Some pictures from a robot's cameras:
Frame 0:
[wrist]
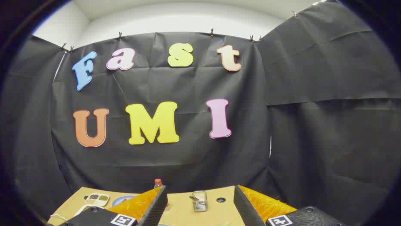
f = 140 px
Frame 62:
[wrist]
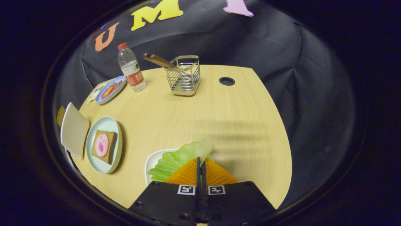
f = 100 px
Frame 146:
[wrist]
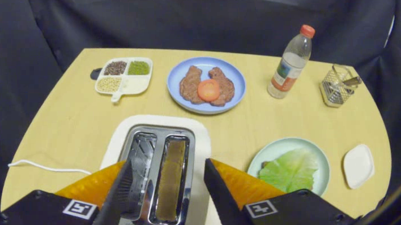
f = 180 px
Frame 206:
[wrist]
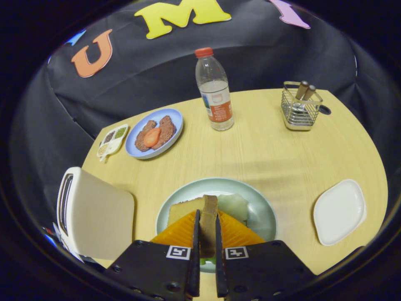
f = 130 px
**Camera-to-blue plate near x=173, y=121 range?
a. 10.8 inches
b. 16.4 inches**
b. 16.4 inches

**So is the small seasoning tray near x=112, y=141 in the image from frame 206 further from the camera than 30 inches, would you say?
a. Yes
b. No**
b. No

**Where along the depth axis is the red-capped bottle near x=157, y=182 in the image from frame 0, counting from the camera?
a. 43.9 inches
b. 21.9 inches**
b. 21.9 inches

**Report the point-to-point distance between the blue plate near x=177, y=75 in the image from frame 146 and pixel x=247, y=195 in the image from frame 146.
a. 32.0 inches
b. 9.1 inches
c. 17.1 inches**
c. 17.1 inches

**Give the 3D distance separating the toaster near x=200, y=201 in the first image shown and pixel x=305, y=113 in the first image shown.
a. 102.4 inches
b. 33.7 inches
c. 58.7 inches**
b. 33.7 inches

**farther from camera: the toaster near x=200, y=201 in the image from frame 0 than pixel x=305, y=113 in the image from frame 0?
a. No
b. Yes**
a. No

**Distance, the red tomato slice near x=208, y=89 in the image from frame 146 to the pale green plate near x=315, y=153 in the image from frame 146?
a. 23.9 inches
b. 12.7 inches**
b. 12.7 inches

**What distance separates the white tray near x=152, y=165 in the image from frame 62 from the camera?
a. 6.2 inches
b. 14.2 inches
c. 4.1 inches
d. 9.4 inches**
a. 6.2 inches

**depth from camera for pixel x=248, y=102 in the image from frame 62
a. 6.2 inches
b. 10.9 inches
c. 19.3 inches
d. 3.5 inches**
b. 10.9 inches

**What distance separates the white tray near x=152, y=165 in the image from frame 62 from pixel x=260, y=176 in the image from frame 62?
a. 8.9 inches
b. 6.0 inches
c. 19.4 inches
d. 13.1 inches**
a. 8.9 inches

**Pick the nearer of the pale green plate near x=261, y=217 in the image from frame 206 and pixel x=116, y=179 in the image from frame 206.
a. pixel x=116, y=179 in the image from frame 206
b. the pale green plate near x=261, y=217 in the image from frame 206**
b. the pale green plate near x=261, y=217 in the image from frame 206

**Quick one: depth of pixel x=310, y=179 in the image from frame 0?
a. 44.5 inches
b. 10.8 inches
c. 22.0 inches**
c. 22.0 inches

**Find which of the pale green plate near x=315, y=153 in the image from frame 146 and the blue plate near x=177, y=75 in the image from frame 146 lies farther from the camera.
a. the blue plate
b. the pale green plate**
a. the blue plate

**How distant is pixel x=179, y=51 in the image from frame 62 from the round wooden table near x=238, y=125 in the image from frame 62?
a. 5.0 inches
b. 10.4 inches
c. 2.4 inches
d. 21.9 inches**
d. 21.9 inches

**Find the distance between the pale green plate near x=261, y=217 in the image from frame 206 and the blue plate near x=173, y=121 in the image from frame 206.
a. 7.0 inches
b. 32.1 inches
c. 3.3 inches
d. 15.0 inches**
d. 15.0 inches

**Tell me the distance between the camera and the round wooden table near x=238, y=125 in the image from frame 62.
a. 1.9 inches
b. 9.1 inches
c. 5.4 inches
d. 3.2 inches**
b. 9.1 inches

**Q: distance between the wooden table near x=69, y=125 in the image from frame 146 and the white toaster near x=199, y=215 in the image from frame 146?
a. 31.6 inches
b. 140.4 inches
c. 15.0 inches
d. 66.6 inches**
c. 15.0 inches

